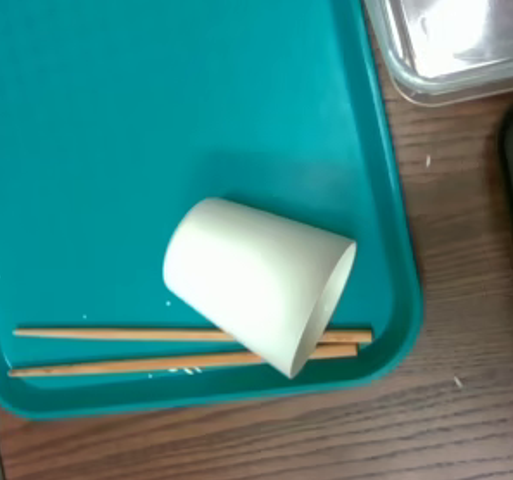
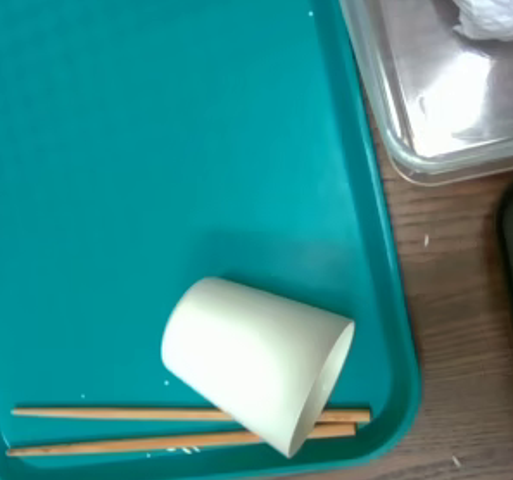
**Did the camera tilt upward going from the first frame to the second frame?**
yes

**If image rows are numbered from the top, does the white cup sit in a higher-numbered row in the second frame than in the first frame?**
yes

